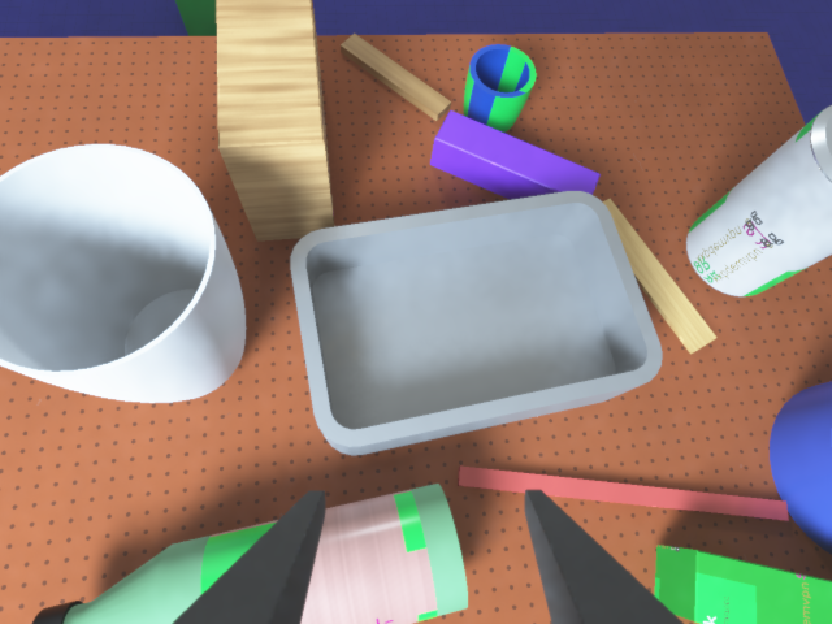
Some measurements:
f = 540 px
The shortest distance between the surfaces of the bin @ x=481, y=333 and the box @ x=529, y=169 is 0.7 cm.
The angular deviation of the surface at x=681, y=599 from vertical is 0 degrees.
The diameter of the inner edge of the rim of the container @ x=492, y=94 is 3.8 cm.
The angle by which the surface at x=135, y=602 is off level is 32 degrees.
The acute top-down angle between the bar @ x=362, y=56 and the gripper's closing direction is 39 degrees.
